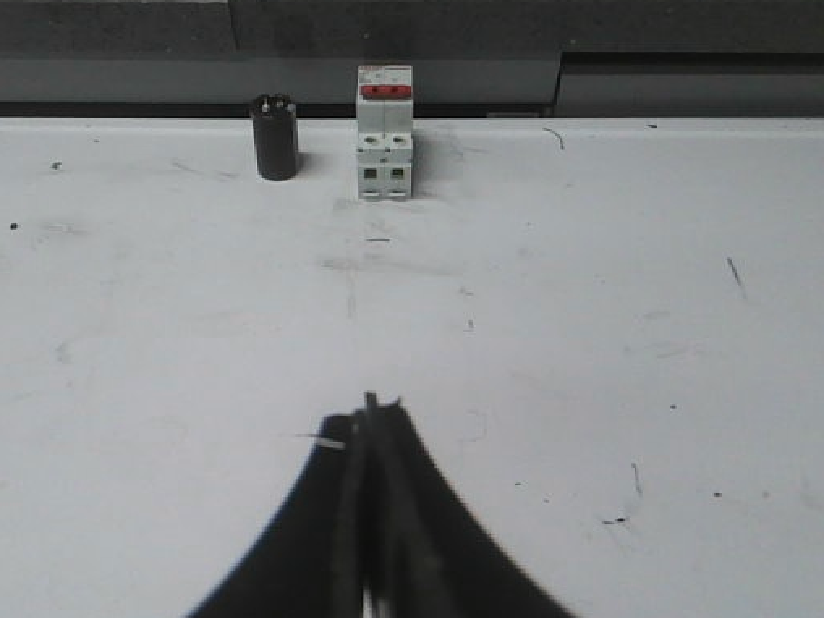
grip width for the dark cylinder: 27 mm
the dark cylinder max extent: 56 mm
